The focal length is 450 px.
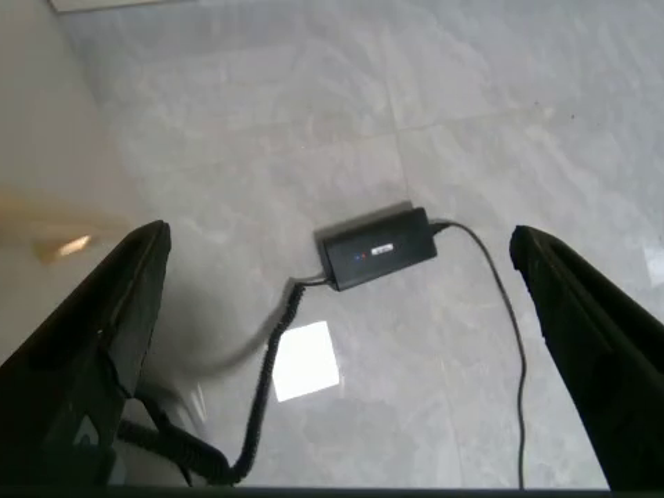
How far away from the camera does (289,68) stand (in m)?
0.739

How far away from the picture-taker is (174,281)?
0.755 metres

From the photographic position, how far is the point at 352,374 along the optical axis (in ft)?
2.814

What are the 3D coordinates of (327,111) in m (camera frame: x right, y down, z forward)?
(-0.010, -0.235, 0.764)

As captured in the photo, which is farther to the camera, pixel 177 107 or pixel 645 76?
pixel 645 76

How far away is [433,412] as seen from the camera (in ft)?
3.022

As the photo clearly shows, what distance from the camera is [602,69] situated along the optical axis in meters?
0.954

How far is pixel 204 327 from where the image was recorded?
2.566ft

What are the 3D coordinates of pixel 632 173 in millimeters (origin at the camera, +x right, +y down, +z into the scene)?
(656, -165, 1006)

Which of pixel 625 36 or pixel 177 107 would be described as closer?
pixel 177 107

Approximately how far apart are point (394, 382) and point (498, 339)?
0.792ft

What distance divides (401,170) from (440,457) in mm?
594

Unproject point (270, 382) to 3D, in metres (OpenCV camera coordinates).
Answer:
(-0.113, 0.241, 0.807)

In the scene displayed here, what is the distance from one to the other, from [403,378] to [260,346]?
0.293 meters

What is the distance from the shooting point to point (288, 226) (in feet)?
2.608

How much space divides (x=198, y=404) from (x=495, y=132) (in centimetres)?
75.3

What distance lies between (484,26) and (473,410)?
2.491ft

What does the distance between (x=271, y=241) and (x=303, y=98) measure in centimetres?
24.9

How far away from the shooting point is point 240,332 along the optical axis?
799 mm

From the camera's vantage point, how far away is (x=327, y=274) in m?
0.831
